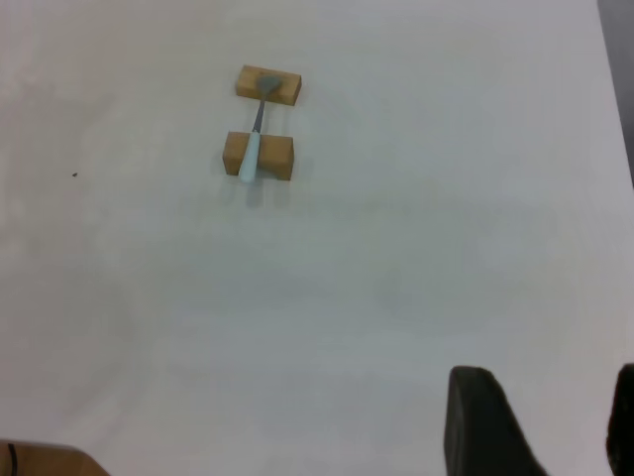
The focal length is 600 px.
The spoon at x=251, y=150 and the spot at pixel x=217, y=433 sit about 22.8 centimeters from each other.
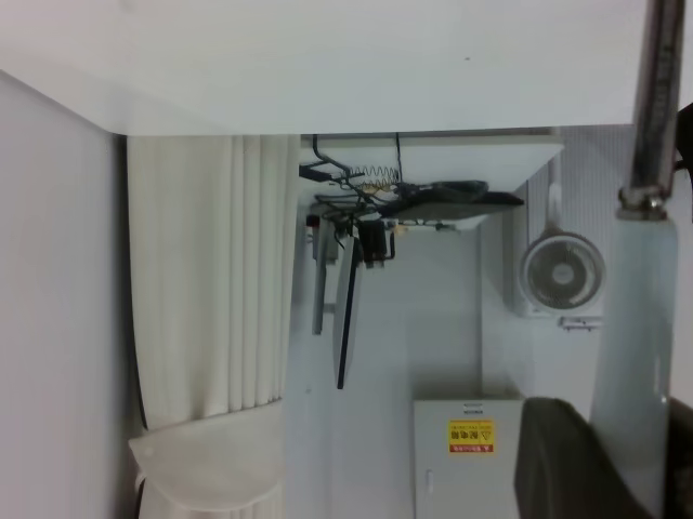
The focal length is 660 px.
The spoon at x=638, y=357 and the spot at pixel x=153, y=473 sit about 66.4 centimeters from each other.
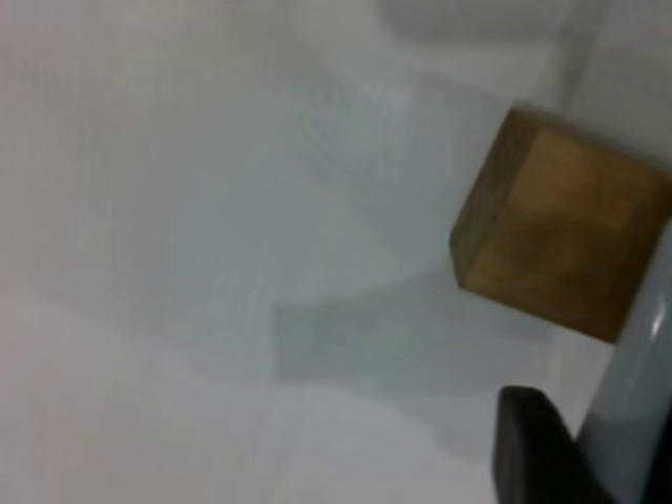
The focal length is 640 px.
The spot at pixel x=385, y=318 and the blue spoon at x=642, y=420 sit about 5.5 centimeters from each other.
